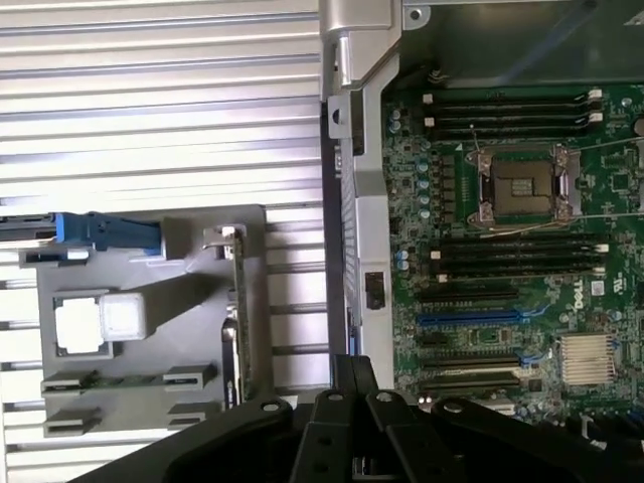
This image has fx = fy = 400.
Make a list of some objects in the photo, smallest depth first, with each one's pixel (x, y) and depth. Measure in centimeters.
- white plastic cube: [123, 316], 23.3 cm
- blue plastic part: [100, 231], 24.5 cm
- blue plastic part: [508, 317], 35.4 cm
- green computer motherboard: [516, 214], 35.4 cm
- blue plastic part: [525, 361], 35.8 cm

